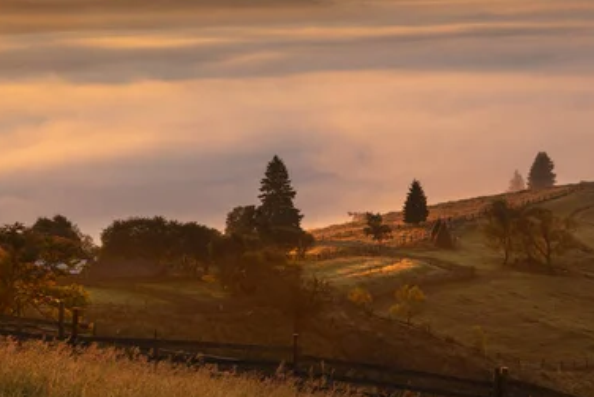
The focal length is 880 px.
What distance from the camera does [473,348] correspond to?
64.8 m

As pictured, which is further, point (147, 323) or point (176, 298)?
point (176, 298)

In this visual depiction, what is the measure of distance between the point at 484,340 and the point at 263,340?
18.1 meters

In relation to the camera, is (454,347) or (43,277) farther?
(454,347)

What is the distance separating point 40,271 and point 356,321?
26.1 meters

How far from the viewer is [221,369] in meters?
23.3

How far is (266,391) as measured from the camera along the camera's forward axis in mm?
17861

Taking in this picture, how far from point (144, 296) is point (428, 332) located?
2325 cm

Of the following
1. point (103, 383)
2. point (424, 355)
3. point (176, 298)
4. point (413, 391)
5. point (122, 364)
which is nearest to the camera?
point (103, 383)

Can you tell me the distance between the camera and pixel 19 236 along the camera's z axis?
46750 mm

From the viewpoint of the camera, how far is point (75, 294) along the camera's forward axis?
48.6 meters

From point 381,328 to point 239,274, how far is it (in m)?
14.7

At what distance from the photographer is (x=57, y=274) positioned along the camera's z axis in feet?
162

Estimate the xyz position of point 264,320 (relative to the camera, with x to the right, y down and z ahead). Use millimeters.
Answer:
(-2386, 8997, 65282)

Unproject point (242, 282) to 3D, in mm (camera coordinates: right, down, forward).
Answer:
(-4473, 6897, 72718)

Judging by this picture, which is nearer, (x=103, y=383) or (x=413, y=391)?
(x=103, y=383)

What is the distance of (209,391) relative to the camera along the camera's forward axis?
595 inches

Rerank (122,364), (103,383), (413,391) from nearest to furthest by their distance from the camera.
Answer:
(103,383) < (122,364) < (413,391)

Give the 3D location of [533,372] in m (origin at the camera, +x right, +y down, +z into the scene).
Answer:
(16.48, 12.13, 61.20)

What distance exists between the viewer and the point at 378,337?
6115 centimetres

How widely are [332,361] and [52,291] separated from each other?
28.4m

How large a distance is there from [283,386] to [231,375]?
6.00 feet

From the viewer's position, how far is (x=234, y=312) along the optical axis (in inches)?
2649
